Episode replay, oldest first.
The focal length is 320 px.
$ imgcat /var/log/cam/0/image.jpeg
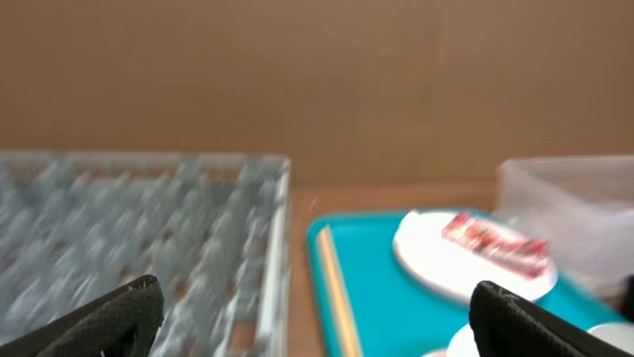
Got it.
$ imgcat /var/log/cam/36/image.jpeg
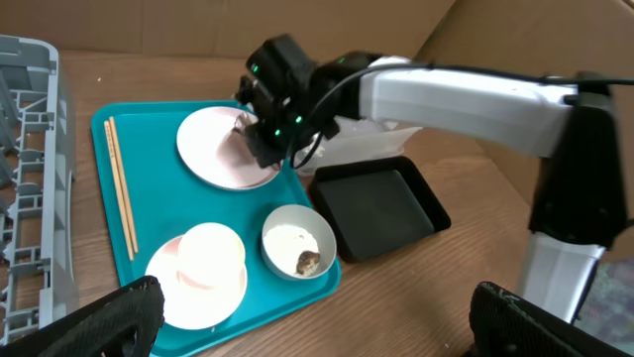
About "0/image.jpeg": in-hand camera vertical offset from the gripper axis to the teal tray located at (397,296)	down: 21.0 centimetres
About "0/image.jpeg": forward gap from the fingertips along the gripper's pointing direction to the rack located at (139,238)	26.2 centimetres
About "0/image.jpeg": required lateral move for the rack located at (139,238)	left
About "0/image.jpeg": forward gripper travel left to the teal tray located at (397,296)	20.0 centimetres
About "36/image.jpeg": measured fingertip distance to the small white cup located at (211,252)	31.6 centimetres
